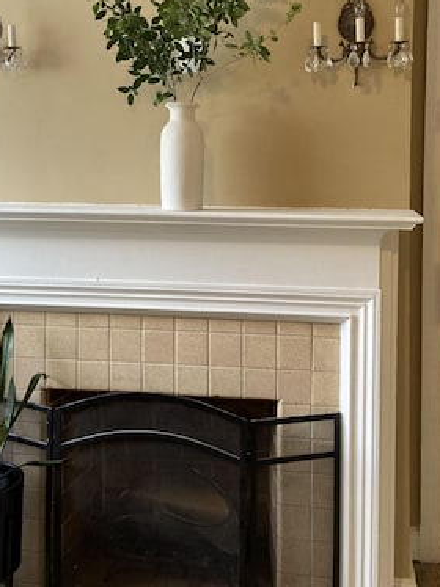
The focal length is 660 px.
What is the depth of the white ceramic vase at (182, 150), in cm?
188.4
